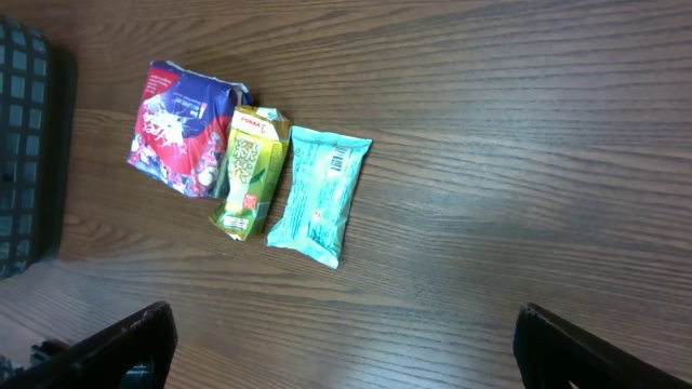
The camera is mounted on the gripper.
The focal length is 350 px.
Question: The barcode at pixel (340, 150) — how far ahead of the fingertips along the approach axis, in inches? Number only.
Answer: 10.2

